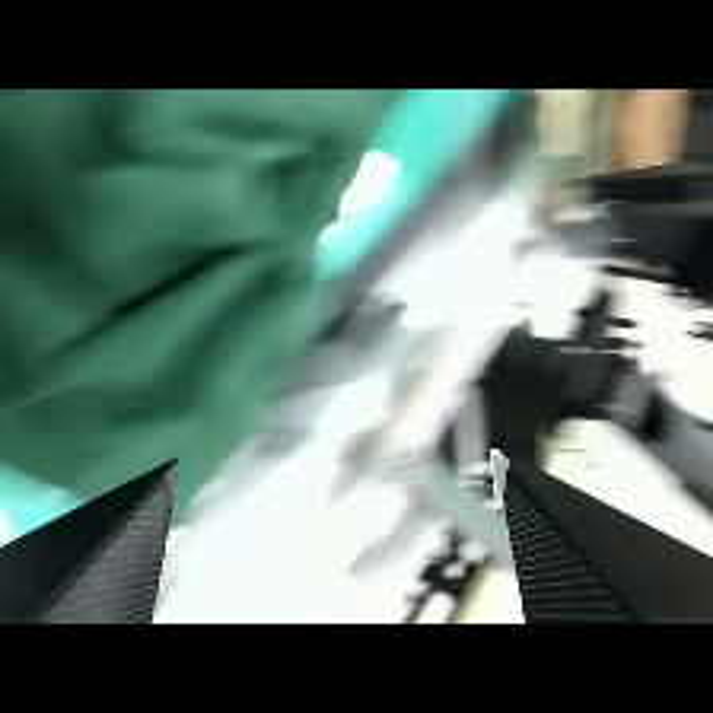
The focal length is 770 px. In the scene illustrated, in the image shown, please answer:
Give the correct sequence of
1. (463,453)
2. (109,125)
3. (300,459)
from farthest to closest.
(463,453)
(300,459)
(109,125)

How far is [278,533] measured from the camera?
20.74 inches

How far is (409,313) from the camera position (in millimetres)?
618

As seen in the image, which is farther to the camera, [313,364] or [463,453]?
[463,453]

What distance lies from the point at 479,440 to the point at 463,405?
7.3 cm

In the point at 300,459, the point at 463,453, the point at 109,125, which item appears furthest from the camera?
the point at 463,453

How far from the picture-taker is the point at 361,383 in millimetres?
577

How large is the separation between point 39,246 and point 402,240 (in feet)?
1.14

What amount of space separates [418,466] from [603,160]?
43.3 cm

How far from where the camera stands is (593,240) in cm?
106.4

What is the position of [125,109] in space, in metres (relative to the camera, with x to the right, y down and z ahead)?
(-0.090, -0.113, 0.332)

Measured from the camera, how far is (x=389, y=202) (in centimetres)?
58.1

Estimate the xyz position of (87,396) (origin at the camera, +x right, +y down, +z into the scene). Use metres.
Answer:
(-0.118, 0.013, 0.368)

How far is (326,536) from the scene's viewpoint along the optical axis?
1.887 ft

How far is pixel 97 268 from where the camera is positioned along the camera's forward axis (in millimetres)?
348

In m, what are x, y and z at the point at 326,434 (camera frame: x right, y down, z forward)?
(-0.004, 0.048, 0.553)

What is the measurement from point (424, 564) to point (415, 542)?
2.9 cm

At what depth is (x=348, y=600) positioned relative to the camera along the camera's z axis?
638 mm

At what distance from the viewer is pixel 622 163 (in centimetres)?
82.0

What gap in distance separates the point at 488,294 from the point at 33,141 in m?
0.54

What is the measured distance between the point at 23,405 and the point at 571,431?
0.51 meters

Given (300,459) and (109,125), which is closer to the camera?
(109,125)
